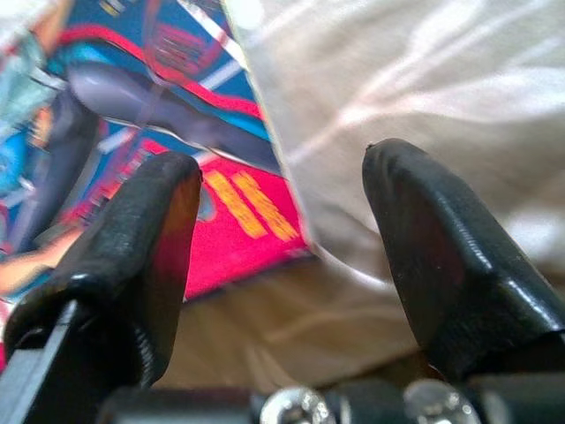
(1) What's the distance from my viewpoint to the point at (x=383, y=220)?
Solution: Approximately 9.7 centimeters
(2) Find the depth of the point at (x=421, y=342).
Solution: Approximately 7.3 centimeters
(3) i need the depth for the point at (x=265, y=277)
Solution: Approximately 13.0 centimeters
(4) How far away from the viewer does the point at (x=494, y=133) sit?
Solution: Approximately 11.4 centimeters
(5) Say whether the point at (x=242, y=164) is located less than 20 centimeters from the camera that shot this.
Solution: Yes
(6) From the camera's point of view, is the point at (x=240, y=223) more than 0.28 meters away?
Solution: No
